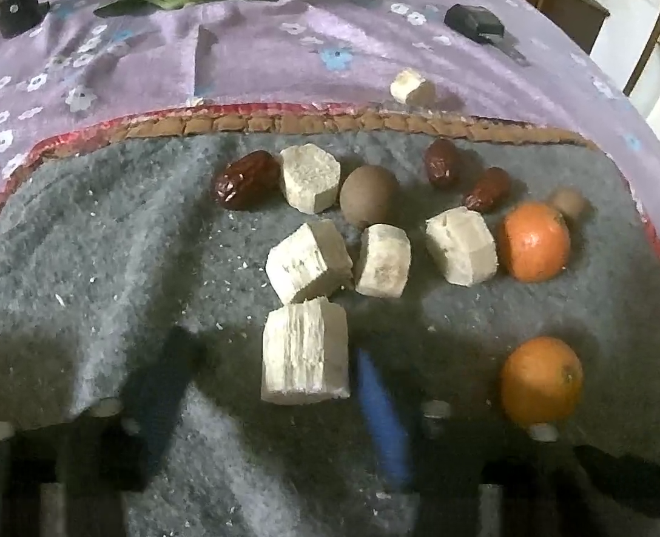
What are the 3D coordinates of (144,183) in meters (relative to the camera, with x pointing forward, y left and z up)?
(0.152, 0.084, 0.039)

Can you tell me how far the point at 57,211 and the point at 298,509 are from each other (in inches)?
6.15

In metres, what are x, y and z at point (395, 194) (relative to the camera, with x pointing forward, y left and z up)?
(0.144, -0.026, 0.029)

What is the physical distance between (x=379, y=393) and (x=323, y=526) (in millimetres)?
48

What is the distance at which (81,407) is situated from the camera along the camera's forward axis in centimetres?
9.9

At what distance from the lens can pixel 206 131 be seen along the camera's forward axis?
0.165 meters

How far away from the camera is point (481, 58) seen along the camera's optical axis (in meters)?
0.273

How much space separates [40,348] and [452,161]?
0.194m

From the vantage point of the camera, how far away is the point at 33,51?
0.225 metres

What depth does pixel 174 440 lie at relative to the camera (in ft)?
0.336

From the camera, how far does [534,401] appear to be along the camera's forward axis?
10.7 centimetres

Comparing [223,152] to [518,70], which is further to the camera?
[518,70]

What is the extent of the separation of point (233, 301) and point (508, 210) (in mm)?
140

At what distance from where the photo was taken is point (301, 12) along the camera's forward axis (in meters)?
0.265

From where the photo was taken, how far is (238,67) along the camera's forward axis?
210 millimetres

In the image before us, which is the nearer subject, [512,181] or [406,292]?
[406,292]

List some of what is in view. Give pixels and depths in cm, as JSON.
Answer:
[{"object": "grey felt mat", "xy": [80, 240], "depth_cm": 13.2}, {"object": "orange", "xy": [534, 240], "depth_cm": 13.5}, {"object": "purple flowered tablecloth", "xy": [128, 52], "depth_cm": 22.0}, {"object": "brown fruit", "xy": [367, 196], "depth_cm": 13.9}]

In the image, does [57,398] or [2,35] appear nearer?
[57,398]
